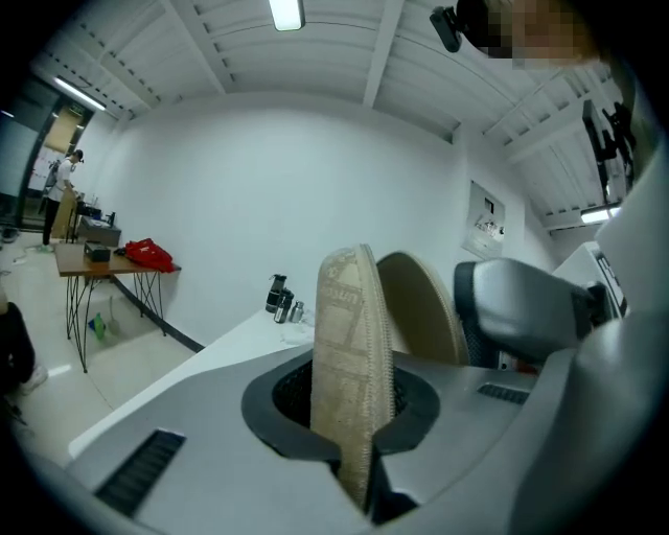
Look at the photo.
**Question:** Between the spot at (226, 358) and the spot at (320, 119), what's the distance?
Options: 1781 millimeters | 1138 millimeters | 727 millimeters
**Answer:** 1781 millimeters

**Question:** Which one's nearer, the spot at (226, 358) or the spot at (439, 168)?
Options: the spot at (226, 358) | the spot at (439, 168)
**Answer:** the spot at (226, 358)

**Question:** Is the spot at (388, 180) more remote from the camera than the spot at (452, 264)?
Options: No | Yes
**Answer:** Yes

**Question:** Give the depth of the spot at (320, 119) relative to the camera.
Options: 1102 millimeters | 591 millimeters
**Answer:** 1102 millimeters

**Question:** please estimate depth for the spot at (456, 185)
Options: 574 millimeters | 1037 millimeters
**Answer:** 1037 millimeters

**Question:** How far does the camera sit from the spot at (386, 160)?
Options: 512 millimeters | 1117 millimeters | 2438 millimeters | 234 millimeters
**Answer:** 1117 millimeters

